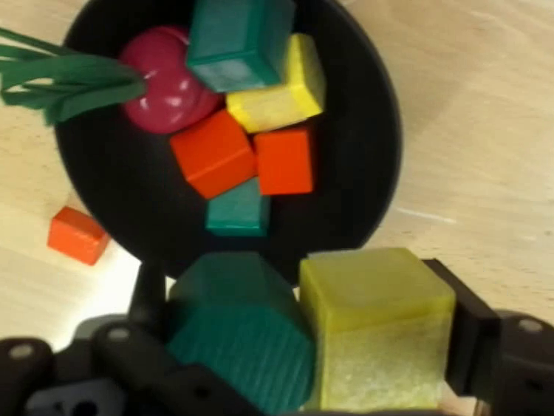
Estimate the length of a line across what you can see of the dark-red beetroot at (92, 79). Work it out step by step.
Actual size ≈ 8.9 cm
Edge pixels: (0, 80), (197, 79)
Apparent size = √((197 - 0)² + (80 - 79)²) = 197 px
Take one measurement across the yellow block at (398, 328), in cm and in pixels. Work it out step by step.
Actual size ≈ 3.3 cm
Edge pixels: (314, 333), (451, 326)
Apparent size = √((451 - 314)² + (333 - 326)²) = 137 px
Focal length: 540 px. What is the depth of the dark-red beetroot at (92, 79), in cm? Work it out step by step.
Distance = focal length × actual size / apparent size = 540 × 8.9 / 197 = 24.4 cm
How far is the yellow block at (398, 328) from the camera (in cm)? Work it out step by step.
Distance = focal length × actual size / apparent size = 540 × 3.3 / 137 = 13.0 cm
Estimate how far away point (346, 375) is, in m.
0.133
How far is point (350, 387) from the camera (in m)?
0.134
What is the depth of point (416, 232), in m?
0.325
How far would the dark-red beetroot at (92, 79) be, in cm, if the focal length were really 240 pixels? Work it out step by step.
Distance = focal length × actual size / apparent size = 240 × 8.9 / 197 = 10.8 cm
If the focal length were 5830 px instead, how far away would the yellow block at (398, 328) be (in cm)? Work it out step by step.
Distance = focal length × actual size / apparent size = 5830 × 3.3 / 137 = 140.4 cm
